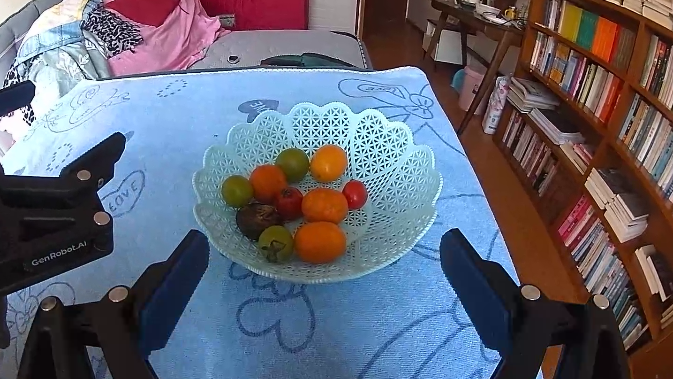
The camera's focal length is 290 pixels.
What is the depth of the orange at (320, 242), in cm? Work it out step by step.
Physical span ~ 4.0 cm
Endpoints: (294, 242), (346, 242)
Span in pixels = 346 - 294 = 52 px
Distance = focal length * physical span / span in pixels = 290 * 4.0 / 52 = 22.3 cm
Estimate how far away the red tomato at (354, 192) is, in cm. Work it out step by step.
Physical span ~ 2.7 cm
Endpoints: (350, 181), (361, 207)
Span in pixels = sqrt((361 - 350)**2 + (207 - 181)**2) = 28 px
Distance = focal length * physical span / span in pixels = 290 * 2.7 / 28 = 28.0 cm
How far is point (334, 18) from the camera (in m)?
3.130
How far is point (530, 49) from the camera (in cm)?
128.3
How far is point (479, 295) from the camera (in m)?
0.074
